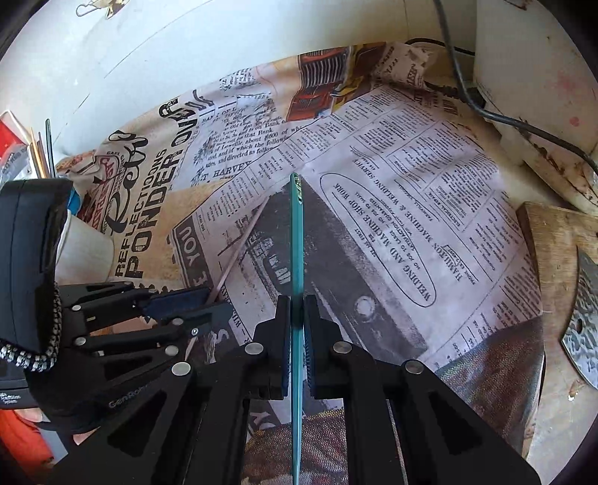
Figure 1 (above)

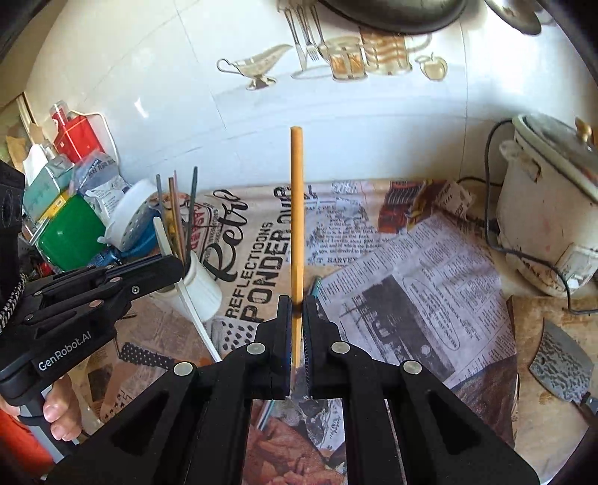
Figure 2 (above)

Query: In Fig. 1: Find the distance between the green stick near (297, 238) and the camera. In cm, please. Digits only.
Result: 12.8
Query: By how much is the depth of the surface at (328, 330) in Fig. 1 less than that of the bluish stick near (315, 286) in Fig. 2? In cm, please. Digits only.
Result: 24.9
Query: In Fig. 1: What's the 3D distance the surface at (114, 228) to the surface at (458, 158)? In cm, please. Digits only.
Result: 44.2
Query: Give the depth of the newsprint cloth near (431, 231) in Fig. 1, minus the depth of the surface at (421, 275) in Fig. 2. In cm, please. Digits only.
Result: -14.9
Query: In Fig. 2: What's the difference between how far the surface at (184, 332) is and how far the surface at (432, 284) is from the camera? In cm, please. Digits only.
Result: 5.5
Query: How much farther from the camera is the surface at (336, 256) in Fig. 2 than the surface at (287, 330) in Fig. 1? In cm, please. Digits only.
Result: 27.9
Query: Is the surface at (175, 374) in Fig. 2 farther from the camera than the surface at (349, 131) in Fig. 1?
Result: No.
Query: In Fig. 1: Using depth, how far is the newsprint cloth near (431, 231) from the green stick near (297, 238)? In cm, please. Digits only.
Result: 9.9
